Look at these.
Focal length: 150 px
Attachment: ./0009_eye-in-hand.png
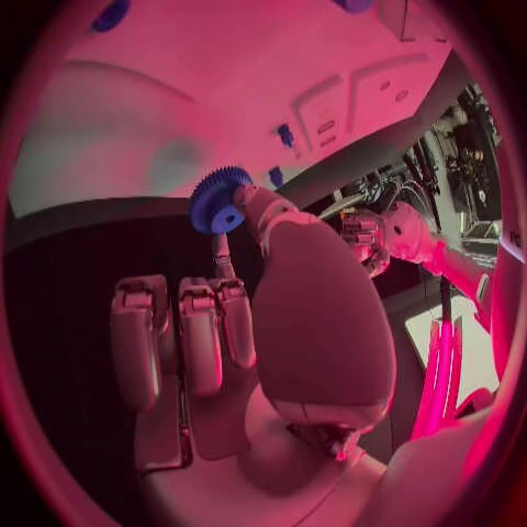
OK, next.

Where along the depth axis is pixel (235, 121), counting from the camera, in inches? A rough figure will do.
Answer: ~4 in
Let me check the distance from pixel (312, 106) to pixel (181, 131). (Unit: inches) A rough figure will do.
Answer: ~5 in
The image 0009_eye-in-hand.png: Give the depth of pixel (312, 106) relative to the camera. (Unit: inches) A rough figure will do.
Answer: ~4 in
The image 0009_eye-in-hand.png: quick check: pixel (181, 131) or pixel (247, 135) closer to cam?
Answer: Pixel (181, 131)
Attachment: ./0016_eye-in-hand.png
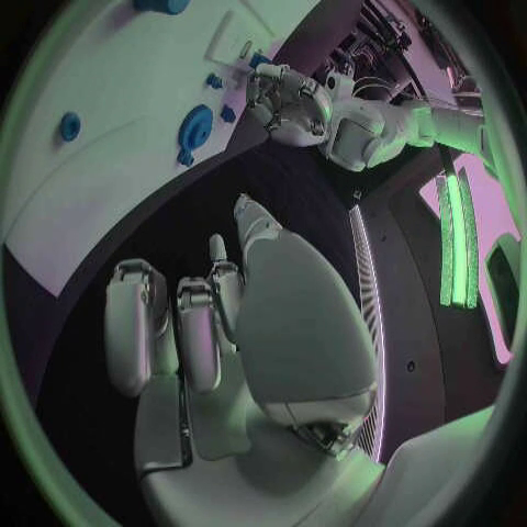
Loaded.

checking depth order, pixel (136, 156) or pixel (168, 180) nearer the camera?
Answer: Pixel (136, 156)
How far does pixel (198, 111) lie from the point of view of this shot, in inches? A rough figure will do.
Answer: ~6 in
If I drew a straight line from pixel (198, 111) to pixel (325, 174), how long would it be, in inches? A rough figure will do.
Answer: ~110 in
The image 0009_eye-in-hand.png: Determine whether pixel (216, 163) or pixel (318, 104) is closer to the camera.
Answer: Pixel (318, 104)
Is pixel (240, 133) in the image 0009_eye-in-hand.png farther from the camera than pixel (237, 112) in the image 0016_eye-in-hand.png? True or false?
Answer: False
